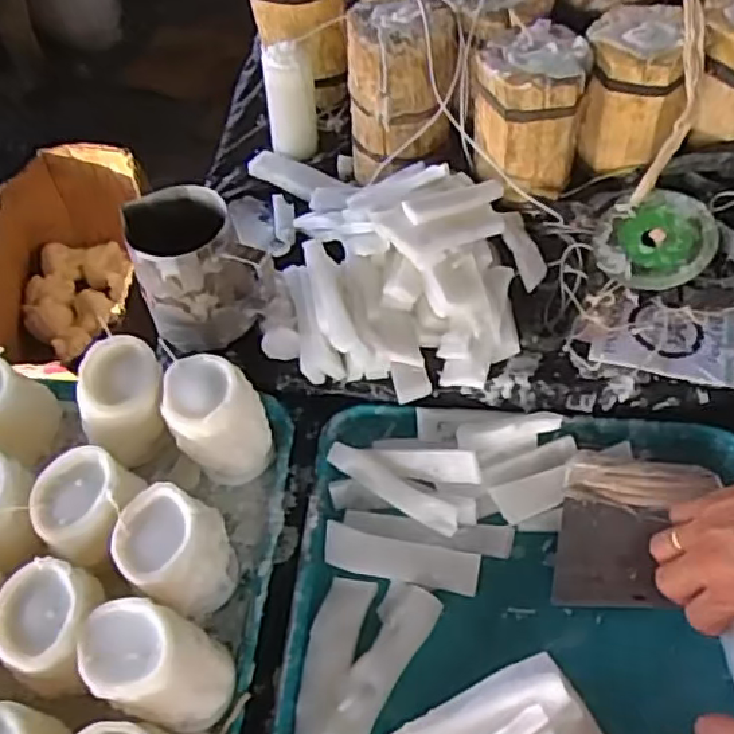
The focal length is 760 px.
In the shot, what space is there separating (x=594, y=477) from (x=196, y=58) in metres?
1.744

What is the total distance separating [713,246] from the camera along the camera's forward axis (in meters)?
0.605

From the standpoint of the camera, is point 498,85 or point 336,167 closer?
point 498,85

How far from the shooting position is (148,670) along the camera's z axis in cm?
45.5

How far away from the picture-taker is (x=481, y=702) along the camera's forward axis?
1.562 ft

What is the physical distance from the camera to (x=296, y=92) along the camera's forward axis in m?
0.702

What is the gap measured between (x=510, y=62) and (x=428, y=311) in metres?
0.205

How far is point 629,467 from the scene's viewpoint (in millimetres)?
566

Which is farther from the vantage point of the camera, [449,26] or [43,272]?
[43,272]

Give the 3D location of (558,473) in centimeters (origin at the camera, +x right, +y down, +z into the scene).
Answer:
(14.6, 8.1, 58.0)

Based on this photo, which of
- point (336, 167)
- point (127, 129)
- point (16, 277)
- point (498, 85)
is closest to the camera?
point (498, 85)

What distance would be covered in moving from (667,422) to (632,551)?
110 mm

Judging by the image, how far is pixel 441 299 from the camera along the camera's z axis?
1.951 ft

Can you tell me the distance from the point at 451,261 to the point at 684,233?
191 mm

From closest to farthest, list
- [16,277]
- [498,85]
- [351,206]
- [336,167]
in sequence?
[498,85] → [351,206] → [336,167] → [16,277]

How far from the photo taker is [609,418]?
0.607m

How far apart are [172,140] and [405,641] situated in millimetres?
1696

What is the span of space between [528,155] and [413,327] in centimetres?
17.3

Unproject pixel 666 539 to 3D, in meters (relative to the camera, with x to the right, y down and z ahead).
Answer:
(0.205, 0.119, 0.524)

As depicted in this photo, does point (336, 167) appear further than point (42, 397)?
Yes

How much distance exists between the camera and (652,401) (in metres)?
0.597

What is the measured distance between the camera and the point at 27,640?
1.555 ft

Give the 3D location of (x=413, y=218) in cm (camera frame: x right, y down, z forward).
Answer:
(3.7, -11.9, 61.2)
